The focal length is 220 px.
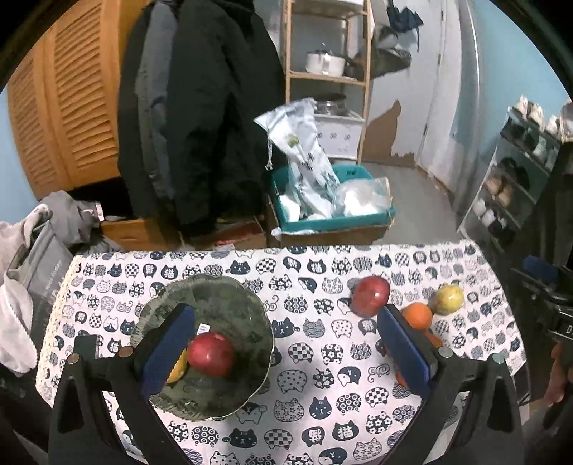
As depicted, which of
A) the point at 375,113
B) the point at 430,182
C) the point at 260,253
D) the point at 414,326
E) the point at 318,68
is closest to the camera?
the point at 414,326

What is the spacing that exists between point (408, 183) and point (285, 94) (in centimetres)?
127.1

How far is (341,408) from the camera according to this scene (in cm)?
24.5

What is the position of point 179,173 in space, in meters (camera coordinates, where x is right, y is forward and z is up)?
(-0.270, 0.498, 0.174)

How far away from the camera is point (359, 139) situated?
28.22 inches

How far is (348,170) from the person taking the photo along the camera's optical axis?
2.502ft

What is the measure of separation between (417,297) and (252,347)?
34.0 cm

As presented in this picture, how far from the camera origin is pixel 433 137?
1.386 meters

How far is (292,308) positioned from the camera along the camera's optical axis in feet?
1.154

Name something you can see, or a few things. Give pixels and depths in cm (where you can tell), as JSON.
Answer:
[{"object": "dark handle", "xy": [566, 353]}, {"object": "tabletop", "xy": [312, 401], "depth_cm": 24.2}, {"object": "small sticker", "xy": [204, 328]}, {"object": "yellow-green round fruit", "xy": [448, 299], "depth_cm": 32.9}, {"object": "yellow fruit", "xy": [177, 370]}]

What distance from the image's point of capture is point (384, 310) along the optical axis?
99mm

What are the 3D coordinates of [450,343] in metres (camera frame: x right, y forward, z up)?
(0.330, 0.309, -0.204)

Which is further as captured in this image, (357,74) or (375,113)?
(375,113)

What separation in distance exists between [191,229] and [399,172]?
1606 mm

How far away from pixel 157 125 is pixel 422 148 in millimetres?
1966

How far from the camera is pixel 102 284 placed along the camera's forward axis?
36.4cm

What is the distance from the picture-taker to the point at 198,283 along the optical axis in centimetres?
39.2

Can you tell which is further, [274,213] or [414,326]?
[274,213]
